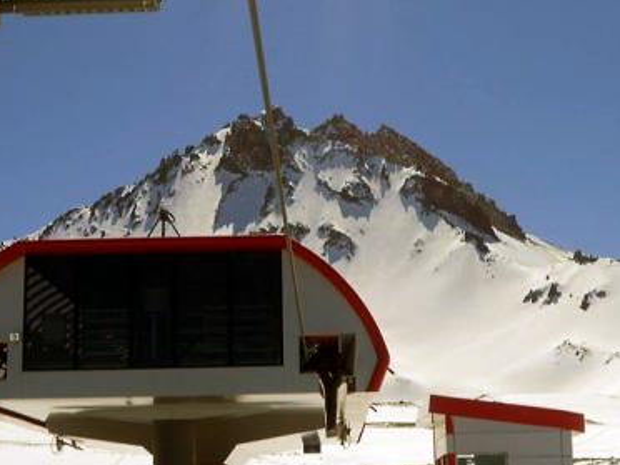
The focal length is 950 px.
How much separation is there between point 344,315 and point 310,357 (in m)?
1.25

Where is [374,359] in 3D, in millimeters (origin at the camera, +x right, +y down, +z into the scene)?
(1450, 2879, 21686)

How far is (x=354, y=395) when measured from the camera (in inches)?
878

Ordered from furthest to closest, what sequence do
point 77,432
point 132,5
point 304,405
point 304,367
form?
point 77,432, point 304,405, point 304,367, point 132,5

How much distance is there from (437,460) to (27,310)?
13501 millimetres

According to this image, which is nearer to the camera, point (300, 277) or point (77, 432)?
point (300, 277)

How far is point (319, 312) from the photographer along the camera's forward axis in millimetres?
21367

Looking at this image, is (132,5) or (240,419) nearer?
(132,5)

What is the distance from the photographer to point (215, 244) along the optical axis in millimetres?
20778

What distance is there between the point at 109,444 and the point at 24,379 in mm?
13252

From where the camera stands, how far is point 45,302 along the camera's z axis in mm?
20936

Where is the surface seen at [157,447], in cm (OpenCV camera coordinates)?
(-409, 578, 2519)

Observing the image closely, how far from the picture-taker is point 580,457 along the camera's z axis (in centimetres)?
5921

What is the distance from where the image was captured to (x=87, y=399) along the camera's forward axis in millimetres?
20335

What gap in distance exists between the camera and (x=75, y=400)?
20.8 meters

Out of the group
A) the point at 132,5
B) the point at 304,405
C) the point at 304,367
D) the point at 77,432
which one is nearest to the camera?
the point at 132,5

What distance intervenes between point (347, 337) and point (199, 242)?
3978mm

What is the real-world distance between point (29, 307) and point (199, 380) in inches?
167

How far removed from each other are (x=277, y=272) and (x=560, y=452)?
11.4 m

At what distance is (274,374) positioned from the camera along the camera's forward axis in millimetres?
20501

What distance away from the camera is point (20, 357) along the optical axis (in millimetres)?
20429

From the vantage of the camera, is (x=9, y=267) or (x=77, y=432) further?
(x=77, y=432)

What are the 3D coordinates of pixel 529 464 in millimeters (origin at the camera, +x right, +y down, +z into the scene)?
(6134, 6512, 27078)
